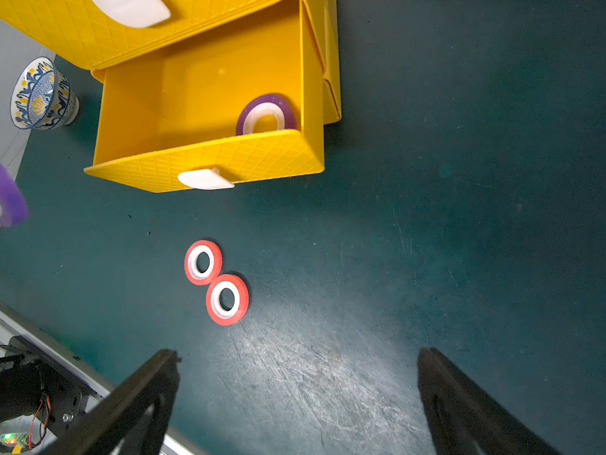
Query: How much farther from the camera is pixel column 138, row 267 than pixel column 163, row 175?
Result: 0.146 m
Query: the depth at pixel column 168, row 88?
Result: 0.258 m
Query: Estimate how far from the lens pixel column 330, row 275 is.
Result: 0.272 m
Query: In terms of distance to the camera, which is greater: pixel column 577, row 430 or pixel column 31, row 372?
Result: pixel column 31, row 372
